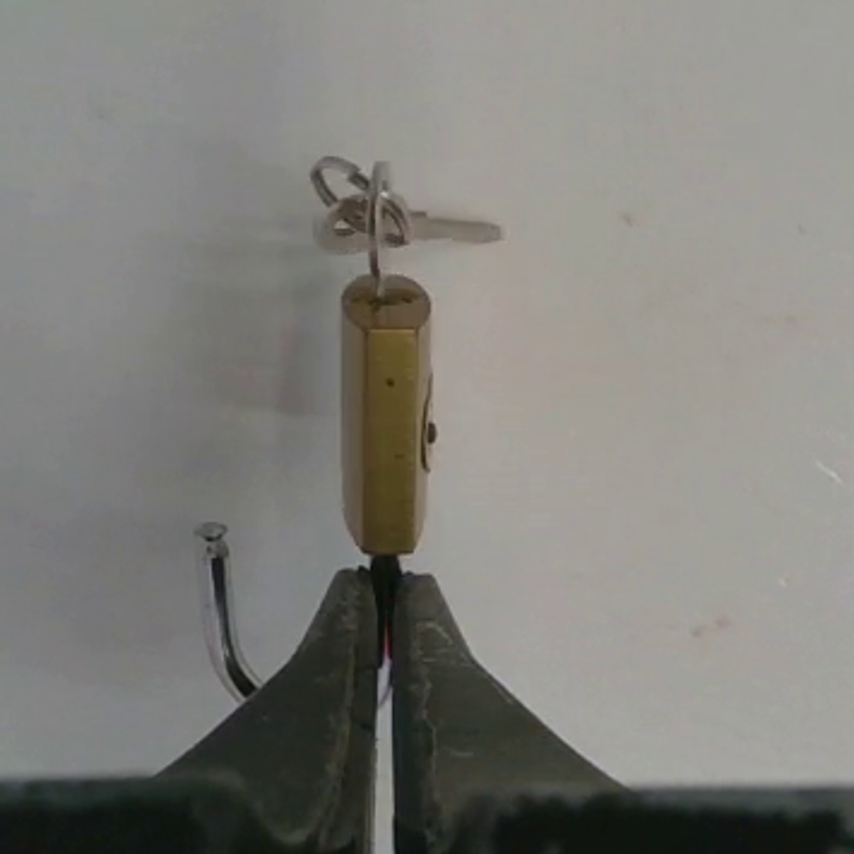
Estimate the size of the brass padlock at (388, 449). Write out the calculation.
True size ≈ 3.9 cm
Endpoints: (388, 277), (388, 554)
Size in the image = 554 - 277 = 277 px
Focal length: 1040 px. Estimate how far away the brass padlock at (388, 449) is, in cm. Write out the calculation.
Distance = focal length · true size / size in the image = 1040 · 3.9 / 277 = 14.6 cm
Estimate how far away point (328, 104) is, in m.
0.18
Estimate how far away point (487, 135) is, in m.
0.17
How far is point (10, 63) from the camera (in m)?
0.19
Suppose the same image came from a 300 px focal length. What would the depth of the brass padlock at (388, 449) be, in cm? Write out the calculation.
Distance = focal length · true size / size in the image = 300 · 3.9 / 277 = 4.2 cm
